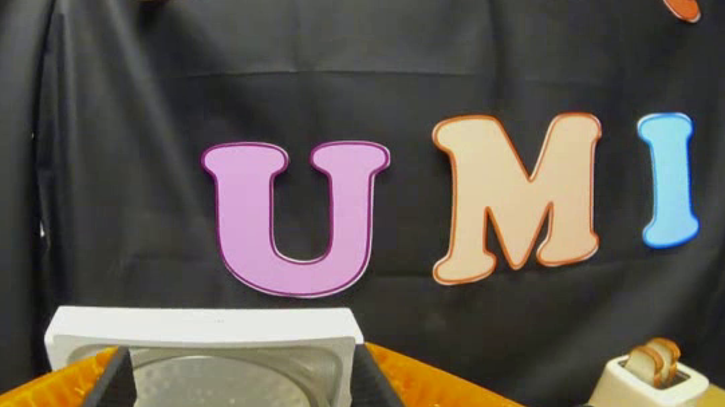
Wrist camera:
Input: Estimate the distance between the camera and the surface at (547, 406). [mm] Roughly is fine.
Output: 796 mm.
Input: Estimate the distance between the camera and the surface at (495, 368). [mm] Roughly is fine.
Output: 778 mm.
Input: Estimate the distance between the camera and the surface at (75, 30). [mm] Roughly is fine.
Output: 616 mm.
